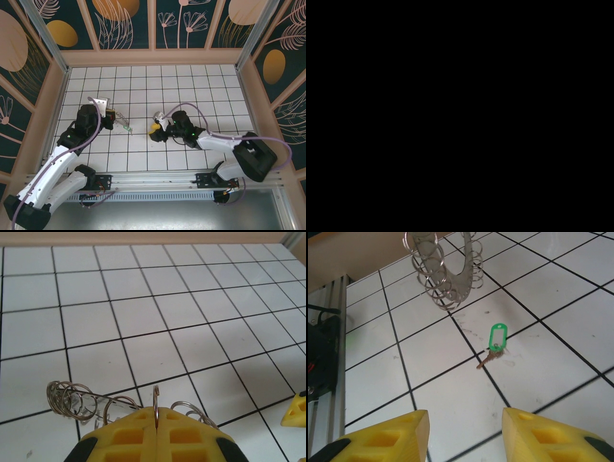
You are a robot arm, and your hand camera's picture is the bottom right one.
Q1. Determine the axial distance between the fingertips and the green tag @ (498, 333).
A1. Close to 0.179 metres.

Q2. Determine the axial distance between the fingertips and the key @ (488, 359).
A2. Close to 0.146 metres.

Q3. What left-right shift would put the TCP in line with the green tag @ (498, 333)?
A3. 0.049 metres right, roughly.

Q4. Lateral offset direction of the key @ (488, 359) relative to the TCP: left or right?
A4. Confirmed: right.

